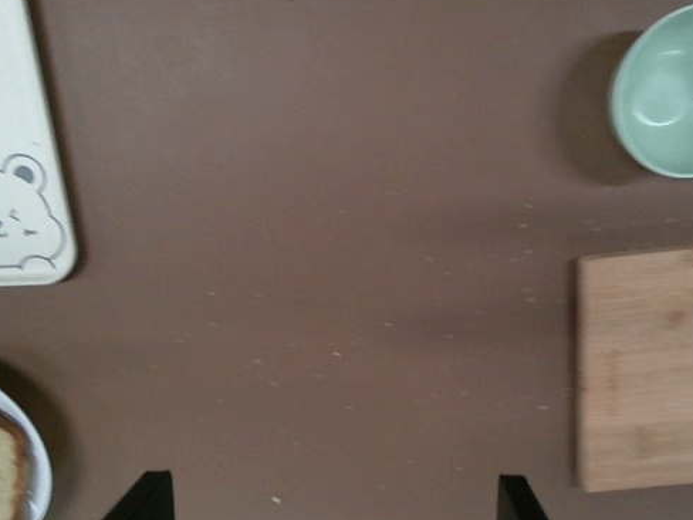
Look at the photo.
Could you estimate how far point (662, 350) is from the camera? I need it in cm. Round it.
About 47 centimeters.

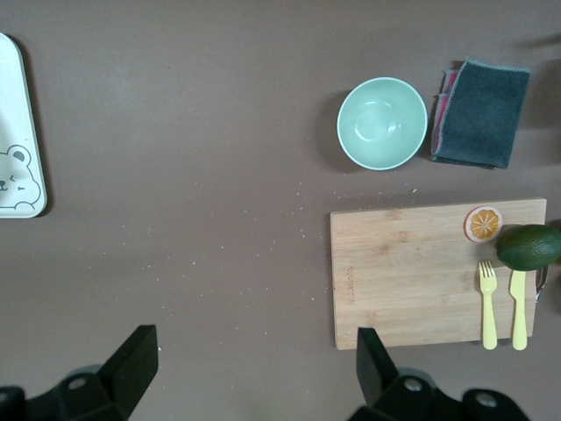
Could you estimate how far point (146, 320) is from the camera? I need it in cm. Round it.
About 58 centimeters.

